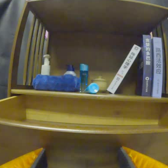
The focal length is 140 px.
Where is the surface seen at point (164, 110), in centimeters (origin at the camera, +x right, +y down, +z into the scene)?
(28.2, 10.0, 43.5)

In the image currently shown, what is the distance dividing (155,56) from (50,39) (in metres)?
0.557

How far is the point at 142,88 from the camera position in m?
0.495

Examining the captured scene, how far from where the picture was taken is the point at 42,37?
649mm

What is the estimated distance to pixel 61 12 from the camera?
52.5 centimetres

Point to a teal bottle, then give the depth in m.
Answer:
[84, 76], 0.655 m

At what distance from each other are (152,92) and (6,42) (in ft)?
2.671

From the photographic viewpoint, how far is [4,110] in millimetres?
309

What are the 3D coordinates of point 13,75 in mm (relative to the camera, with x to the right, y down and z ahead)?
(-222, -35, 413)

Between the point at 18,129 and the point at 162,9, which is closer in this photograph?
the point at 18,129

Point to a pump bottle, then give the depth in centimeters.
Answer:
[45,64], 65.9 centimeters

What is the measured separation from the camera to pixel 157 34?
550 mm

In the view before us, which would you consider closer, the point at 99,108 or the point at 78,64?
the point at 99,108

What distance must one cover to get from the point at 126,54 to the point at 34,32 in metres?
0.483

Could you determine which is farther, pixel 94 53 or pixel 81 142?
pixel 94 53

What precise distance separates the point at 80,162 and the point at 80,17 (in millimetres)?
624

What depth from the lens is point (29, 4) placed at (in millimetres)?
449

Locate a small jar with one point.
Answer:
(100, 83)

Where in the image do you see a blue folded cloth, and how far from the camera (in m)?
(56, 82), 0.484 m

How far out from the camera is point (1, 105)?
29.5cm

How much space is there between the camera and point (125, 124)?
1.507 feet
